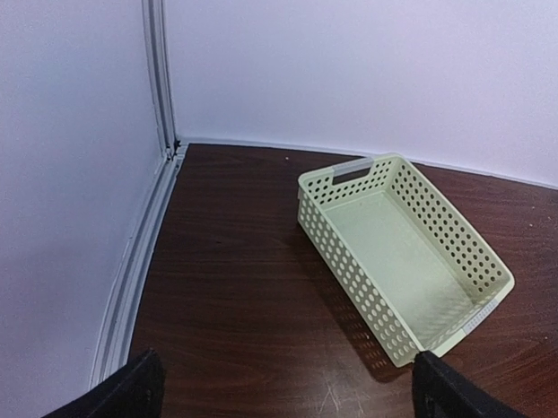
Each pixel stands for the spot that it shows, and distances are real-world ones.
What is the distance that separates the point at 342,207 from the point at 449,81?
349 millimetres

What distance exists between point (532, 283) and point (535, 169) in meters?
0.42

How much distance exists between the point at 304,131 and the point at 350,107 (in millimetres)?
106

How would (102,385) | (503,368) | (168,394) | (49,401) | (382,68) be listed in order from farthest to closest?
(382,68)
(503,368)
(168,394)
(49,401)
(102,385)

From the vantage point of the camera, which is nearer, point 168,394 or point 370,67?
point 168,394

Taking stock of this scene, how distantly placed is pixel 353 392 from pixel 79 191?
1.311ft

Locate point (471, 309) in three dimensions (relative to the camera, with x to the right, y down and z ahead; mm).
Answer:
(291, 150, 376)

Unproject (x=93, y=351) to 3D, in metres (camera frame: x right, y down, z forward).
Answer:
(-0.240, 0.181, 0.309)

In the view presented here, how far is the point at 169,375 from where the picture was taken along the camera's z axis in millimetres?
297

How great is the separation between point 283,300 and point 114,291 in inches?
9.50

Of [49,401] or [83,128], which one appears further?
[83,128]

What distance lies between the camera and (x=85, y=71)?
0.28 m

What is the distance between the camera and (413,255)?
1.455ft

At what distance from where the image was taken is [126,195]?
1.429 ft

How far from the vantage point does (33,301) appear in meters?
0.21

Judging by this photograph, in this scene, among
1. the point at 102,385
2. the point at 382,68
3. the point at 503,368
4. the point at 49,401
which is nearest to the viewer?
the point at 102,385

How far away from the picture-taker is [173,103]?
553mm

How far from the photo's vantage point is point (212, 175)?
0.53 metres

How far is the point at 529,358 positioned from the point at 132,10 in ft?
2.71

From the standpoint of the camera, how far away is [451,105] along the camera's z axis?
21.30 inches

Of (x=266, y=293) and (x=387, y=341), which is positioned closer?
(x=387, y=341)

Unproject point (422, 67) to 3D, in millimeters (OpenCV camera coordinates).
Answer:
(274, -272, 491)

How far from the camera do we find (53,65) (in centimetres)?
21.8
